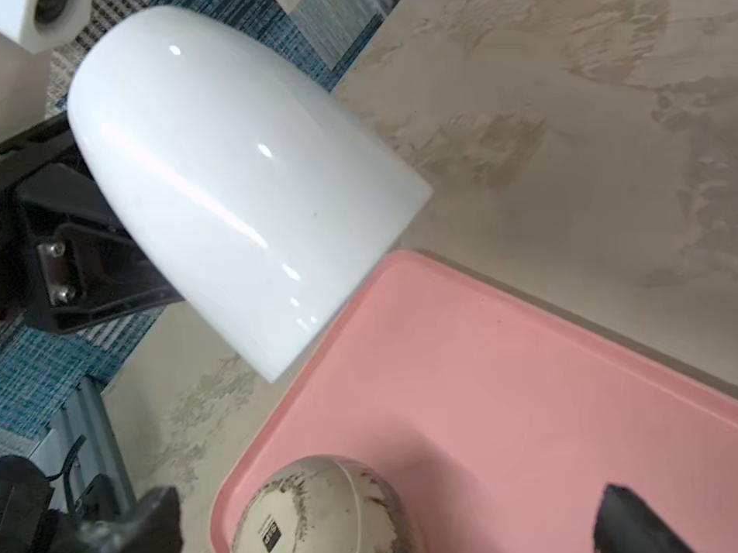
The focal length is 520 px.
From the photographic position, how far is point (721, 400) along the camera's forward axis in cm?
25.8

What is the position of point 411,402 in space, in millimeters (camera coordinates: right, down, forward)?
(32, 84, 390)

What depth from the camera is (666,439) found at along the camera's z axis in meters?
0.274

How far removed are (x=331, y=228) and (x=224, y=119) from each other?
1.61 inches

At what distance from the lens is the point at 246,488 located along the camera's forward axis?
0.452 m

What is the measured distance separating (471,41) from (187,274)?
21.71 inches

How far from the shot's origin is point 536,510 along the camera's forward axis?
11.78 inches

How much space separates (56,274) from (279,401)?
300mm

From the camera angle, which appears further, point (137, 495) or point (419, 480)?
point (137, 495)

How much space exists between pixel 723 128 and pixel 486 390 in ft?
0.764

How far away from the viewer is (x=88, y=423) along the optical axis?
68.7 cm

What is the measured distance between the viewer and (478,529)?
31.4 cm

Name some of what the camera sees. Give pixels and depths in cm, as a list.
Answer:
- white mug (232, 183): 14.2 cm

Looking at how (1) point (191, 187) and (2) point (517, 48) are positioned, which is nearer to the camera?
(1) point (191, 187)

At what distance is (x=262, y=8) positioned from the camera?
0.769 meters

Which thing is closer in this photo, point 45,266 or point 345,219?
point 345,219

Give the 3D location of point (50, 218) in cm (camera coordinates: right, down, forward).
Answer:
(-11.8, -2.1, 19.9)

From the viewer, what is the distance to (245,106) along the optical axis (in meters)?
0.144
